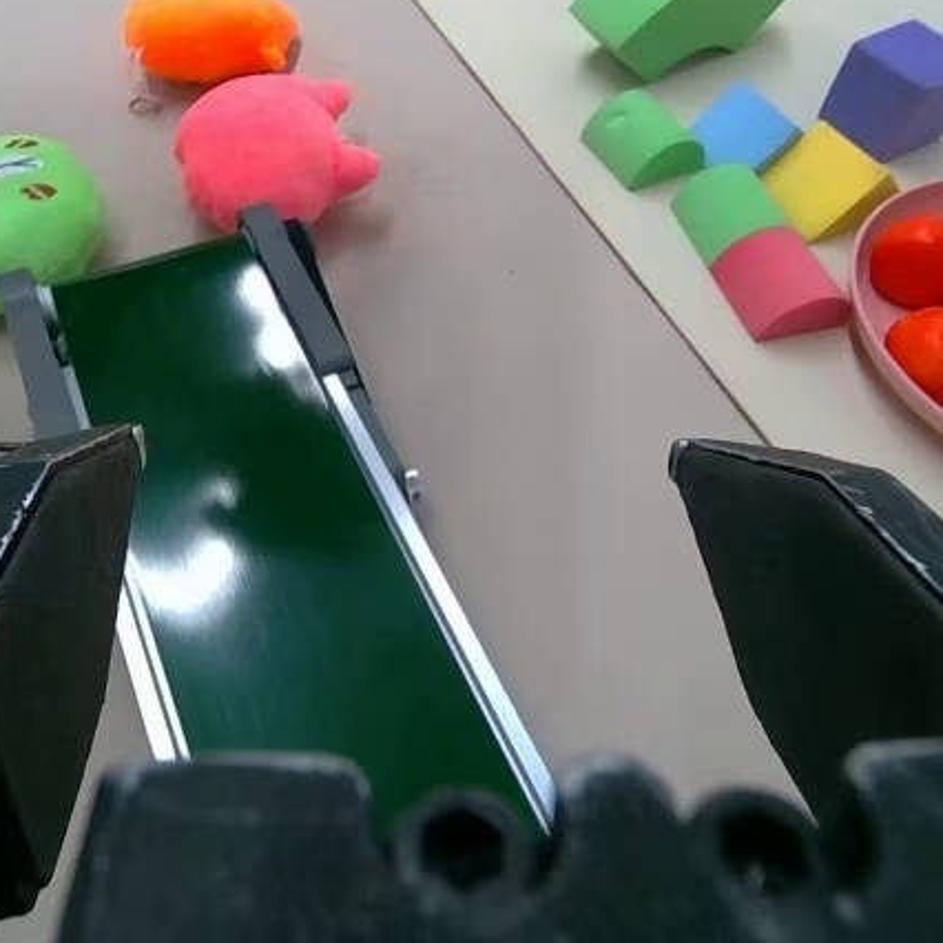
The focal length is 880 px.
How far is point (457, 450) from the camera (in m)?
0.363
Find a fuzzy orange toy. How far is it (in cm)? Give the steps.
Location: (204, 25)
Edges: (125, 25), (297, 25)
Span in pixels = 297 - 125 = 172 px
Actual span ~ 9.8 cm
Distance from the camera = focal length * actual span / span in pixels = 880 * 9.8 / 172 = 50.1 cm
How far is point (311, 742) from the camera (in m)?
0.232
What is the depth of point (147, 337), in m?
0.318
